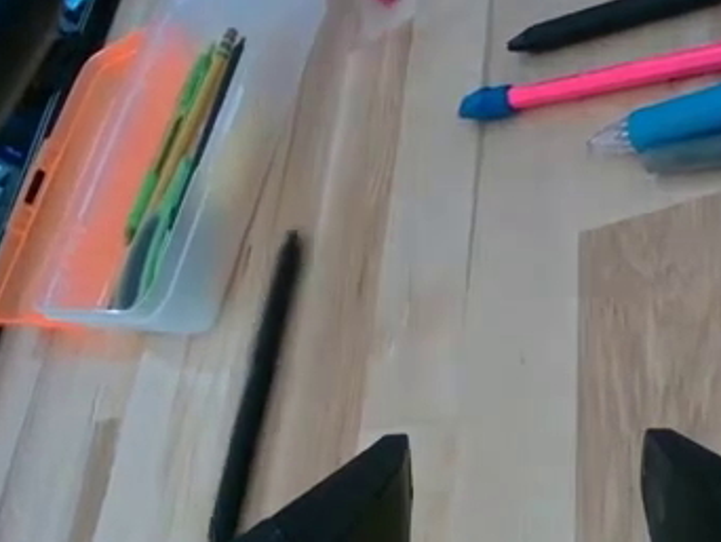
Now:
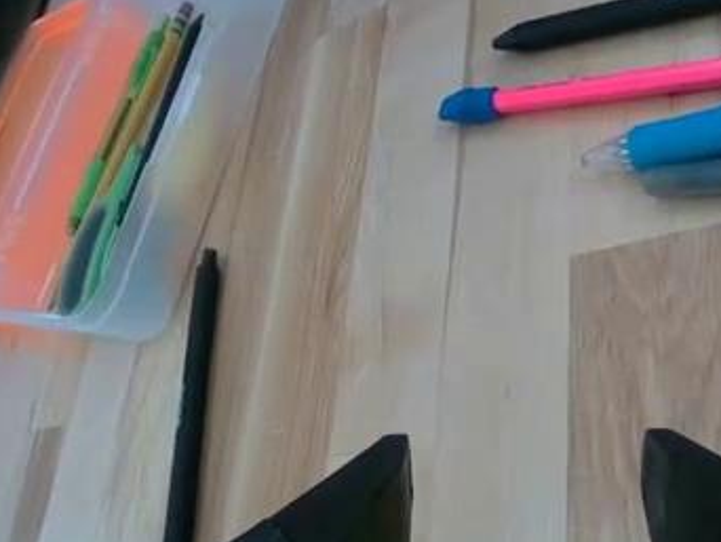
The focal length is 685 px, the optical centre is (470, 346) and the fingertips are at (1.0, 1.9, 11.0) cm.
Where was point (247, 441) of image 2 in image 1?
[287, 425]
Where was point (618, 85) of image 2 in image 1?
[621, 75]
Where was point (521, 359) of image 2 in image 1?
[534, 330]
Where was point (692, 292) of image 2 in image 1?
[689, 257]
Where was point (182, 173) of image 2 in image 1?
[226, 180]
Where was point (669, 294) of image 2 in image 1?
[668, 261]
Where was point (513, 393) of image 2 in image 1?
[527, 360]
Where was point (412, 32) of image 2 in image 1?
[435, 41]
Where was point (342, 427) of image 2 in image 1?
[371, 407]
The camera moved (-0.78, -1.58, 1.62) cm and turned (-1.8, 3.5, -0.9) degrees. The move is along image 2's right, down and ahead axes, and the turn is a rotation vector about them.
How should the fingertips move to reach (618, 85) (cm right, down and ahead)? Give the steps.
Match in image 1: (621, 75)
Lens distortion: small
Corrected for the turn = (621, 75) rotated by (1.8, -3.5, 0.9) degrees = (584, 55)
Disparity in x = 584 − 618 = -34 px
Pixels from centre = 584 − 470 = 114 px
Depth = (focal length × move right − pixels from centre × move ahead) ÷ disparity = (685 × (-0.78) − 114 × 1.62) ÷ (-34) = (-534.3 − 184.68) ÷ (-34) = -718.98 ÷ (-34) = 21.1 cm
Right of the camera = (x − centre x) × depth ÷ focal length = (618 − 470) × 21.1 ÷ 685 = 4.6 cm
Down from the camera = (y − centre y) × depth ÷ focal length = (85 − 346) × 21.1 ÷ 685 = -8.0 cm
From the fingertips = (right, down, depth) − fingertips = (4.6, -8.0, 21.1) − (1.0, 1.9, 11.0) = (3.6, -9.9, 10.1) cm
Between the fingers? no
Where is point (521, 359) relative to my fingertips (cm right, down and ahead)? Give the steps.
Match in image 1: (534, 330)
Lens distortion: small
Corrected for the turn = (534, 330) rotated by (1.8, -3.5, 0.9) degrees = (492, 309)
Disparity in y = 309 − 359 = -50 px
Pixels from centre = 309 − 346 = -37 px
Depth = (focal length × move down − pixels from centre × move ahead) ÷ disparity = (685 × (-1.58) − (-37) × 1.62) ÷ (-50) = (-1082.3 − (-59.94)) ÷ (-50) = -1022.36 ÷ (-50) = 20.4 cm
Right of the camera = (x − centre x) × depth ÷ focal length = (521 − 470) × 20.4 ÷ 685 = 1.5 cm
Down from the camera = (y − centre y) × depth ÷ focal length = (359 − 346) × 20.4 ÷ 685 = 0.4 cm
From the fingertips = (right, down, depth) − fingertips = (1.5, 0.4, 20.4) − (1.0, 1.9, 11.0) = (0.5, -1.5, 9.4) cm
Between the fingers? no
